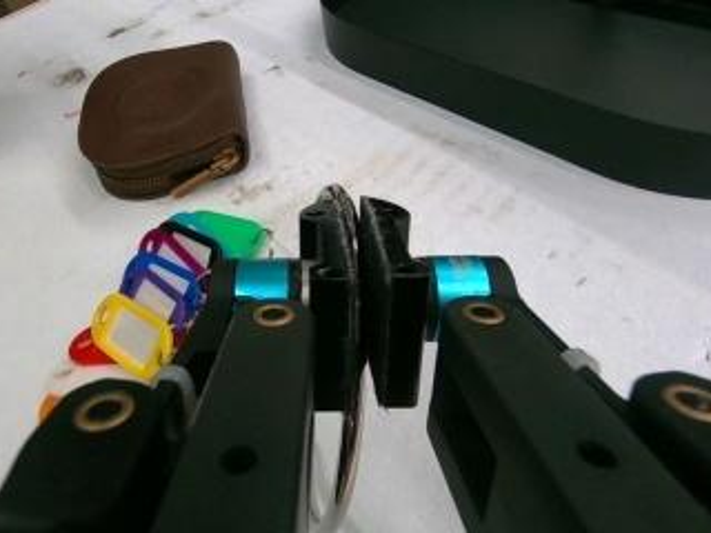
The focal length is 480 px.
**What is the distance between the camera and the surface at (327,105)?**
The surface at (327,105) appears at a camera distance of 269 millimeters.

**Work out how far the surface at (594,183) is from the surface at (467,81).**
Measured in 3D, the distance from the surface at (594,183) to the surface at (467,81) is 74 millimeters.

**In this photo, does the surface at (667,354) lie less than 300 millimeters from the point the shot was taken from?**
Yes

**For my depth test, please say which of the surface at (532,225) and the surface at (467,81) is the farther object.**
Of the surface at (532,225) and the surface at (467,81), the one sitting further away is the surface at (467,81).

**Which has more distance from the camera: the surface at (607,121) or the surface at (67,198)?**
Comparing the surface at (607,121) and the surface at (67,198), the more distant object is the surface at (67,198).

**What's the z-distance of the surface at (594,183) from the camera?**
In this image, the depth of the surface at (594,183) is roughly 212 millimeters.

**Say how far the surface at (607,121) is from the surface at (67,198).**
As the crow flies, the surface at (607,121) to the surface at (67,198) is 254 millimeters.

